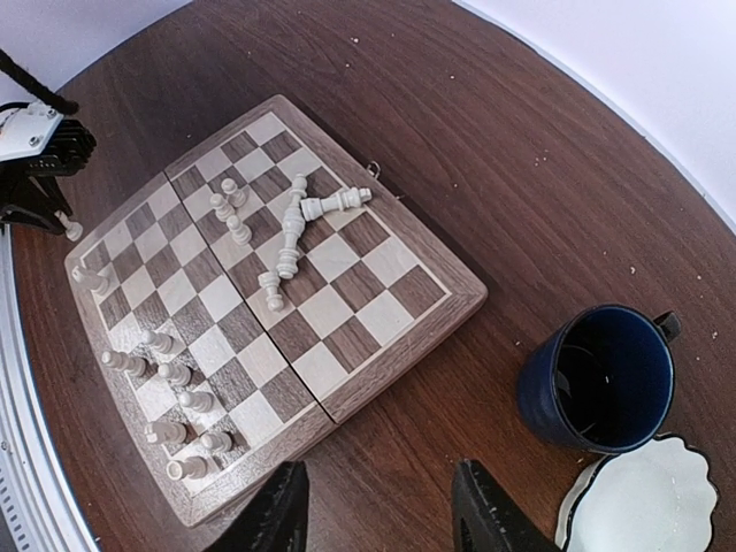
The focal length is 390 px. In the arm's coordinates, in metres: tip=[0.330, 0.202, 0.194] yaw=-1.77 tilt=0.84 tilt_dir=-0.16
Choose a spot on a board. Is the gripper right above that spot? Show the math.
Board: pixel (397, 374)
Spot straight below the gripper: (391, 456)
Error right in the picture ≈ 0.005 m
Error up in the picture ≈ 0.056 m
Picture right, in the arm's axes = (cos(yaw), sin(yaw)) = (cos(-1.77), sin(-1.77)) = (-0.198, -0.980)
Picture up, in the arm's axes = (-sin(yaw), cos(yaw)) = (0.980, -0.198)
Move = error right * picture right + error up * picture up = 0.005 * (-0.198, -0.980) + 0.056 * (0.980, -0.198) = (0.054, -0.016) m
Goal = tip + move = (0.330, 0.202) + (0.054, -0.016) = (0.384, 0.186) m
Length of the move = sqrt(0.054^2 + (-0.016)^2) = 0.056 m
Lined up (within 0.02 m)? 0.056 >= 0.02, so no
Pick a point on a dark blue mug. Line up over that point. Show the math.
Dark blue mug: pixel (598, 381)
Spot straight below the gripper: (391, 456)
Error right in the picture ≈ 0.159 m
Error up in the picture ≈ 0.041 m
Picture right, in the arm's axes = (cos(yaw), sin(yaw)) = (cos(-1.77), sin(-1.77)) = (-0.198, -0.980)
Picture up, in the arm's axes = (-sin(yaw), cos(yaw)) = (0.980, -0.198)
Move = error right * picture right + error up * picture up = 0.159 * (-0.198, -0.980) + 0.041 * (0.980, -0.198) = (0.009, -0.164) m
Goal = tip + move = (0.330, 0.202) + (0.009, -0.164) = (0.339, 0.038) m
Length of the move = sqrt(0.009^2 + (-0.164)^2) = 0.164 m
Already lined up (within 0.02 m)? 0.164 >= 0.02, so no
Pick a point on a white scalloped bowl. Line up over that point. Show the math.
White scalloped bowl: pixel (645, 506)
Spot straight below the gripper: (391, 456)
Error right in the picture ≈ 0.197 m
Error up in the picture ≈ -0.065 m
Picture right, in the arm's axes = (cos(yaw), sin(yaw)) = (cos(-1.77), sin(-1.77)) = (-0.198, -0.980)
Picture up, in the arm's axes = (-sin(yaw), cos(yaw)) = (0.980, -0.198)
Move = error right * picture right + error up * picture up = 0.197 * (-0.198, -0.980) + (-0.065) * (0.980, -0.198) = (-0.103, -0.180) m
Goal = tip + move = (0.330, 0.202) + (-0.103, -0.180) = (0.227, 0.022) m
Length of the move = sqrt((-0.103)^2 + (-0.180)^2) = 0.207 m
Already lined up (within 0.02 m)? 0.207 >= 0.02, so no
